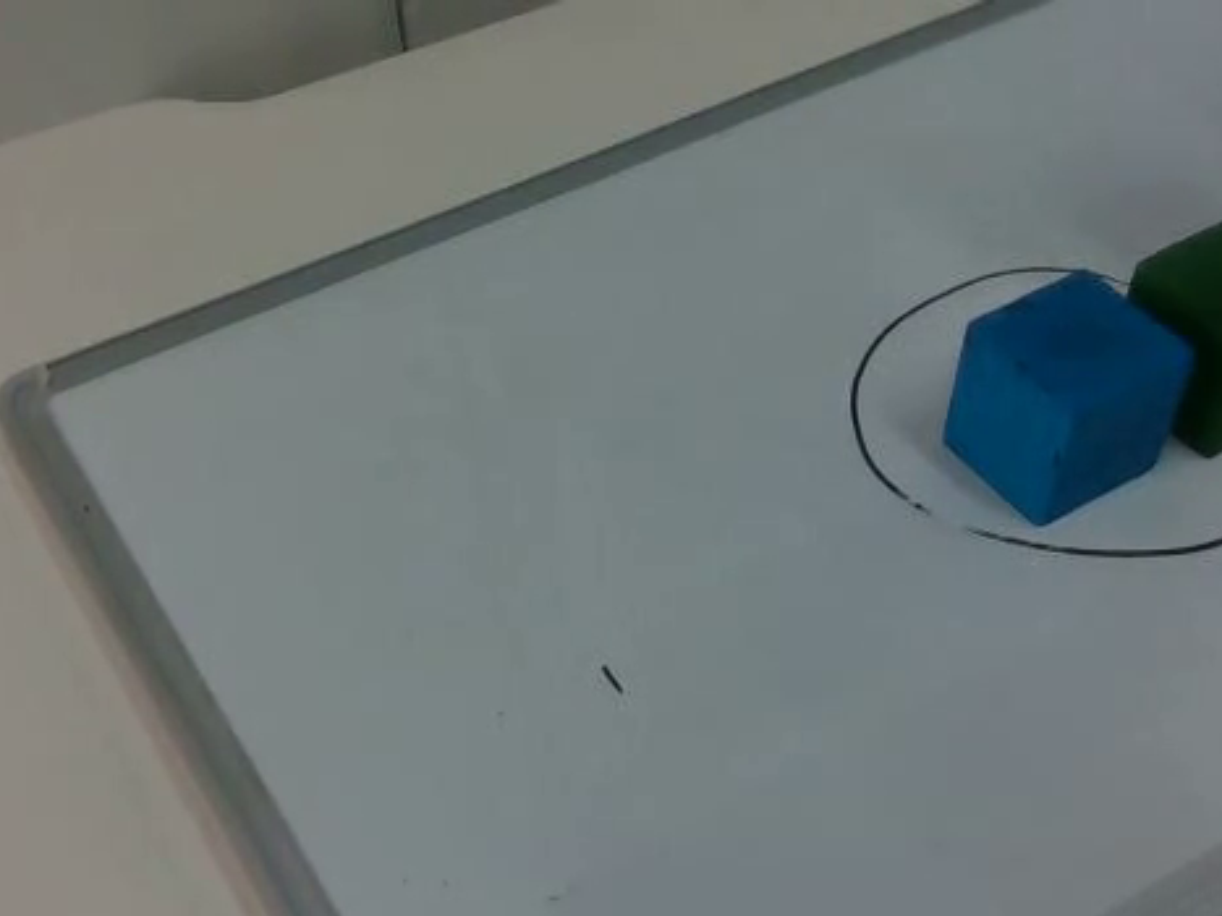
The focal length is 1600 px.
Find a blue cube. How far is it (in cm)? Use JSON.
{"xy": [1071, 378], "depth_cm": 48.2}
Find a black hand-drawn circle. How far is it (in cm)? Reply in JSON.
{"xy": [1013, 273], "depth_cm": 59.9}
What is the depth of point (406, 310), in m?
0.607
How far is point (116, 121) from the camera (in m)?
0.709
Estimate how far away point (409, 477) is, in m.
0.547
